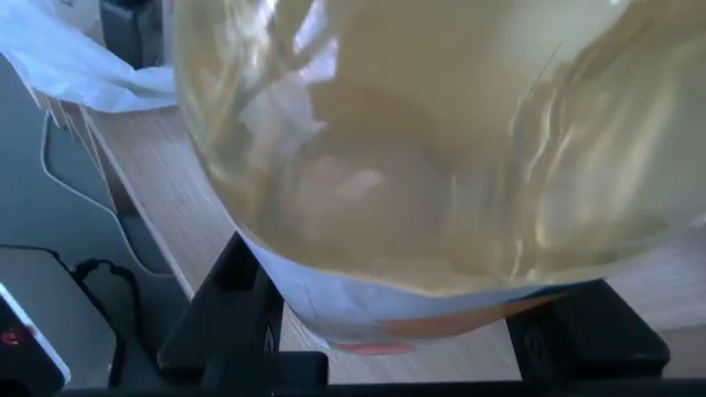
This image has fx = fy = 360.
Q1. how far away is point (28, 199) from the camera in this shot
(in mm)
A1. About 950 mm from the camera.

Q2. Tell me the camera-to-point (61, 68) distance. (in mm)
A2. Estimated at 356 mm.

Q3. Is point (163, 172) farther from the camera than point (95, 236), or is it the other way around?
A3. Farther: point (95, 236)

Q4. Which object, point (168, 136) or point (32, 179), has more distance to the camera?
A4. Point (32, 179) is deeper.

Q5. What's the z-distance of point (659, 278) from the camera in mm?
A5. About 462 mm.

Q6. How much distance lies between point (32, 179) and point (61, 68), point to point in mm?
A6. Estimated: 858 mm.

